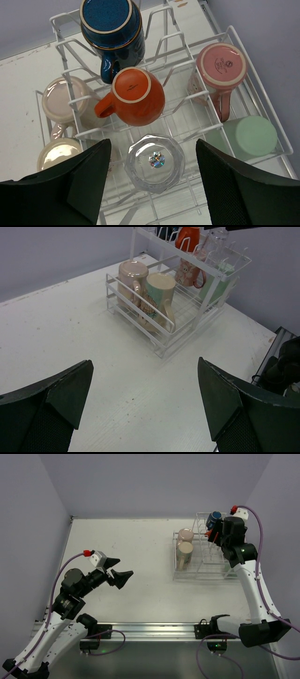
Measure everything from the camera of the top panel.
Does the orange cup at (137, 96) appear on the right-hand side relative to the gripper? no
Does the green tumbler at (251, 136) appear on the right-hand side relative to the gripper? yes
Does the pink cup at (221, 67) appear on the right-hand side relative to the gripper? yes
